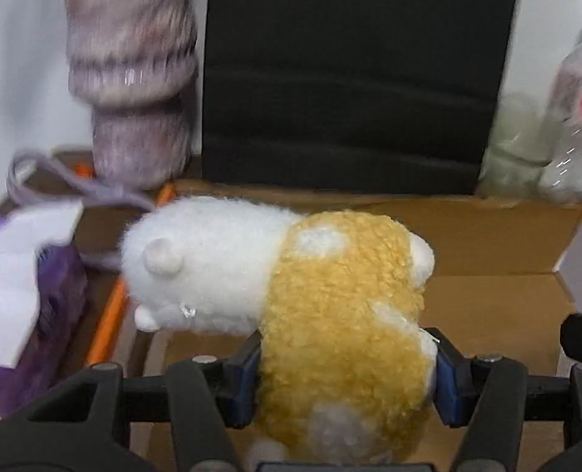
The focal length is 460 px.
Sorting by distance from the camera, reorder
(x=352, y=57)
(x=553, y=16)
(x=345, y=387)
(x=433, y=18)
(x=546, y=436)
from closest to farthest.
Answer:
(x=345, y=387)
(x=546, y=436)
(x=433, y=18)
(x=352, y=57)
(x=553, y=16)

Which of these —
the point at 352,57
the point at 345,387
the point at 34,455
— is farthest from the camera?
the point at 352,57

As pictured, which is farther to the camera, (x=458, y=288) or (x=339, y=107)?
(x=339, y=107)

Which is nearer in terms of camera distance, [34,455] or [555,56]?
[34,455]

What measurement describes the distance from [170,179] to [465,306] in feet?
1.017

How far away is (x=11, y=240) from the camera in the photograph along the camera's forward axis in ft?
0.794

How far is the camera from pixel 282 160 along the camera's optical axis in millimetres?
409

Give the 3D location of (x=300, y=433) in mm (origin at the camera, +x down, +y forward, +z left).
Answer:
(51, 111, -1)

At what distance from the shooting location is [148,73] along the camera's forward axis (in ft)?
1.235

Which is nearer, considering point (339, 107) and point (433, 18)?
point (433, 18)

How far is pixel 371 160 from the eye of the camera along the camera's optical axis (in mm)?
398

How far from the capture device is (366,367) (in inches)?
4.41

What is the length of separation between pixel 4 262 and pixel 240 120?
238 millimetres

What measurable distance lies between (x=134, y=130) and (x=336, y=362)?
368 millimetres

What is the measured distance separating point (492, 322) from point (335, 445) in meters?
0.244

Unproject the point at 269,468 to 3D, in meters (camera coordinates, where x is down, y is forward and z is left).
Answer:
(0.035, 0.063, 0.004)

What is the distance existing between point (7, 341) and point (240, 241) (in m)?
0.147

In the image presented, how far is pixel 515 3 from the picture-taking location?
0.294 metres

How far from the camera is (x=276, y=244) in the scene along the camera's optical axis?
0.493 feet

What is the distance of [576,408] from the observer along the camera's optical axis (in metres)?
0.073

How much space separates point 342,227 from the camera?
151 millimetres

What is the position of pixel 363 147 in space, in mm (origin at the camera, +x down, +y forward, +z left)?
(-78, 395, -63)

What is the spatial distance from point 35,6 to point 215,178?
34.2 centimetres
